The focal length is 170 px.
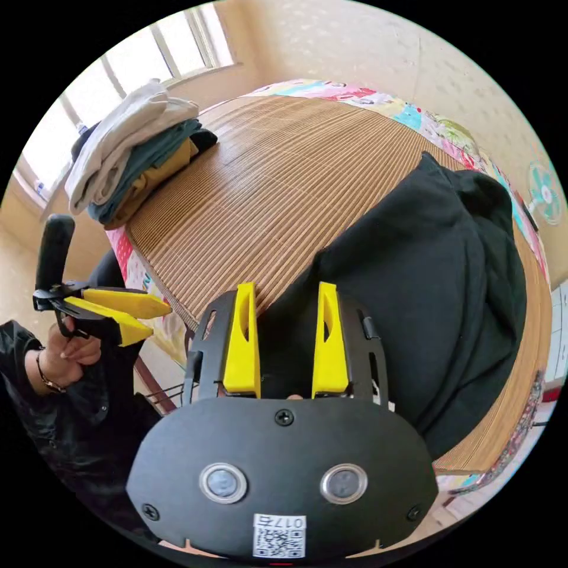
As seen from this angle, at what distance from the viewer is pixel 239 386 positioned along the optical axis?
59 millimetres

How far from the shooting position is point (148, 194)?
0.803ft

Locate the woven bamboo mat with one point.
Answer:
(278,177)

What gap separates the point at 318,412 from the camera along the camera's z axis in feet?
0.144

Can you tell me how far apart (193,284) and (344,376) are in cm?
15.6

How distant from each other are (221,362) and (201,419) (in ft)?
0.091

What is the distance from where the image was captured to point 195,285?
155mm

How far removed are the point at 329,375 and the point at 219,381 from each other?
1.82 inches

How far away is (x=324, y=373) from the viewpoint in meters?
0.063

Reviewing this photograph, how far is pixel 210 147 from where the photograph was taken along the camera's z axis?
0.268 meters

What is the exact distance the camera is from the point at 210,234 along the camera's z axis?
6.83 inches

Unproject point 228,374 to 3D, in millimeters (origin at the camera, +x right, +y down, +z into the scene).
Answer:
(-23, 36, 63)

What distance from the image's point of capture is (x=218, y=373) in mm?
62

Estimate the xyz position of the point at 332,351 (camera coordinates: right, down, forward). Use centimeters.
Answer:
(2.4, 2.9, 7.2)
